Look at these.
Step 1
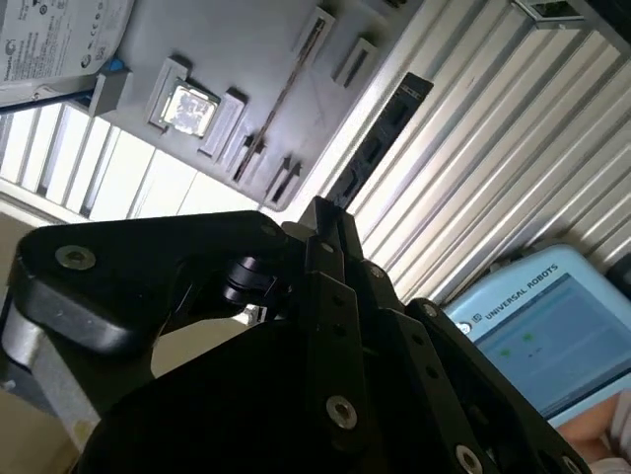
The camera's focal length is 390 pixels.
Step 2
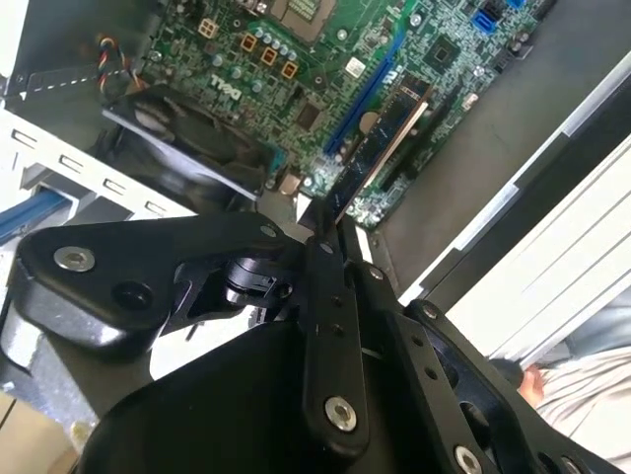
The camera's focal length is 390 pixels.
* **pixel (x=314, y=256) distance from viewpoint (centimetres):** 11
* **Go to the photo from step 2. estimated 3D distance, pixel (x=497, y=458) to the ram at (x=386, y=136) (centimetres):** 10
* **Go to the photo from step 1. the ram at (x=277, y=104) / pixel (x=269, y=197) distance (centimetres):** 7
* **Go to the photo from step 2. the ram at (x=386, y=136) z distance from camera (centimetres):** 14
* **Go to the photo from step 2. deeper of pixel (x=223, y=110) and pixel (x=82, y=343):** pixel (x=223, y=110)
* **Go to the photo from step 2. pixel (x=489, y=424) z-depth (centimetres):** 9
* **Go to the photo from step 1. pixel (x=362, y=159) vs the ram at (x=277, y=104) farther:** ram at (x=277, y=104)
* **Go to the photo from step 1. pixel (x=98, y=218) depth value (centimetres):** 37
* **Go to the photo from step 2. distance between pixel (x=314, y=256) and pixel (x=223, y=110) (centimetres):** 26
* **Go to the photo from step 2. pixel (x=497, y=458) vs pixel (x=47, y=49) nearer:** pixel (x=497, y=458)
